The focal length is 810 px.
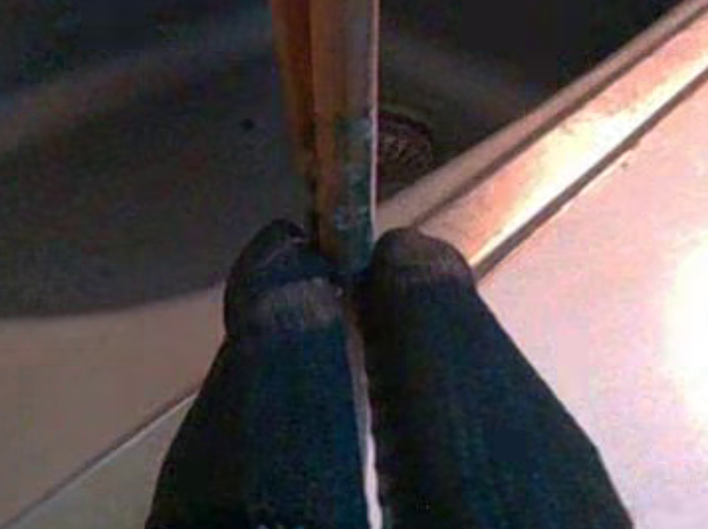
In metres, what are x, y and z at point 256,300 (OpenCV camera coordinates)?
(-0.010, 0.004, 0.082)

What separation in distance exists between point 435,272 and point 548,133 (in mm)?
139

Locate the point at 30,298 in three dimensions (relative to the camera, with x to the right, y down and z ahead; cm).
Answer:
(-16.9, 1.8, 40.9)

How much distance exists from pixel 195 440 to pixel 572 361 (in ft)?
0.371

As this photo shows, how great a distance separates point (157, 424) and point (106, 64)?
16.34 inches

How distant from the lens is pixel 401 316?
0.082 m

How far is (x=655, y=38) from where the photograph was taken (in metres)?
0.262

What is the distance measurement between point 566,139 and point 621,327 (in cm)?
6.3

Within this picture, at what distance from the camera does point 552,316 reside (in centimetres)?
17.3

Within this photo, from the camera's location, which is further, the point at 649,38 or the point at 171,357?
the point at 649,38

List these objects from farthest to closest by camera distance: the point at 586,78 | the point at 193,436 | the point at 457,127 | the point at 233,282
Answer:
the point at 457,127, the point at 586,78, the point at 233,282, the point at 193,436

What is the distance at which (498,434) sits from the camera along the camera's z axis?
2.60 inches

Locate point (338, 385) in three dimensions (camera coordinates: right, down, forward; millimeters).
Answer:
(-2, 11, 72)

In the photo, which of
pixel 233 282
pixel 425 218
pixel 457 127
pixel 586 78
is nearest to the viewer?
pixel 233 282

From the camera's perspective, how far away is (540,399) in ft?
0.230

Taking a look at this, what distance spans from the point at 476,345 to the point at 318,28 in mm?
34

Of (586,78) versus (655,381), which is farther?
(586,78)

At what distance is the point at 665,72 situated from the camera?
0.793 feet

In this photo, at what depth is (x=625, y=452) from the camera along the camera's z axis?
152 mm

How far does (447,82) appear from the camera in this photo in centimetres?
56.9

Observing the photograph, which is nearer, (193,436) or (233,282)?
(193,436)

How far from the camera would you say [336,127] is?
3.35 inches

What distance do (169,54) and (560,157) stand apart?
0.390 meters
